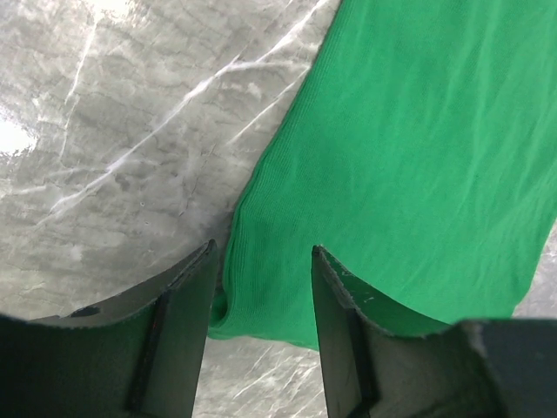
Q: In this picture, how far from the camera is the spot at (x=400, y=313)?
(A) 0.05m (B) 0.08m
A: (B)
Q: The spot at (x=426, y=54) vs the spot at (x=220, y=190): is the first one nearer the camera?
(A) Yes (B) No
A: (B)
Q: How far away does the spot at (x=412, y=192) sit from the point where this was shot?
(A) 0.56m (B) 0.26m
A: (B)
Q: How much distance separates the camera from the spot at (x=88, y=142)?
(A) 0.03m (B) 0.15m (C) 0.07m (D) 0.32m
A: (B)
Q: What's the distance to the spot at (x=492, y=219) from the camera position?
(A) 0.32m (B) 0.22m
A: (A)
